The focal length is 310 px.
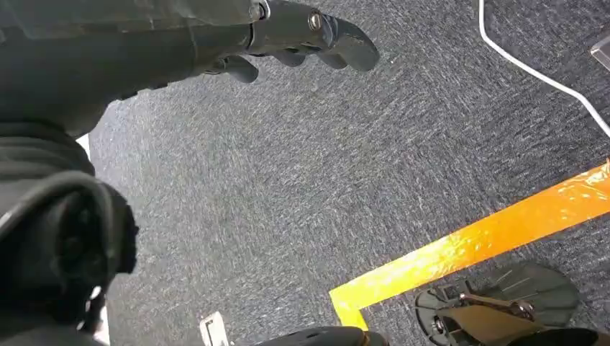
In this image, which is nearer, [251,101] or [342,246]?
[342,246]

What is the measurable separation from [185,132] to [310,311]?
2.494 feet

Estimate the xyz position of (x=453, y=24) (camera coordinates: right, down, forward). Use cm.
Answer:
(26.2, -27.5, 55.8)

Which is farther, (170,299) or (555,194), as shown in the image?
(170,299)

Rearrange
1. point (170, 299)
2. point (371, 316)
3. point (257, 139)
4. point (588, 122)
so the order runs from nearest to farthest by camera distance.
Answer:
point (588, 122), point (371, 316), point (257, 139), point (170, 299)

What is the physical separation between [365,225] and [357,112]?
0.793 feet

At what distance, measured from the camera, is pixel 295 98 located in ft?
2.564

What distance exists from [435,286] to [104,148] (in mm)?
1748

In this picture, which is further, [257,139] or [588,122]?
[257,139]

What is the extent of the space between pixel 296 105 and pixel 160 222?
0.814 meters

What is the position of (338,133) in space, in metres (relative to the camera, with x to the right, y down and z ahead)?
(0.063, -0.092, 0.692)

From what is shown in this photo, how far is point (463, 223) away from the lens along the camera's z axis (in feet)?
1.707

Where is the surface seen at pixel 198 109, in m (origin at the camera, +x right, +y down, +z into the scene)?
(-0.388, -0.224, 1.064)

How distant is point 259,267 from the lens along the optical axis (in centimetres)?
85.3

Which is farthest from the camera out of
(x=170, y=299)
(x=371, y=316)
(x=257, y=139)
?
(x=170, y=299)

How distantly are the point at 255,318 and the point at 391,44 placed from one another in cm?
77.9

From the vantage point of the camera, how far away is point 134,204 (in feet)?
4.573

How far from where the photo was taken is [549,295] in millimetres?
432

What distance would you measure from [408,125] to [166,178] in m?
0.982

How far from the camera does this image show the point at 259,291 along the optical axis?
85.2 centimetres

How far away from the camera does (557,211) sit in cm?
44.2

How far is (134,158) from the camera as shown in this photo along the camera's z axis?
55.21 inches

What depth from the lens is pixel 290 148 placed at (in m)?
0.783
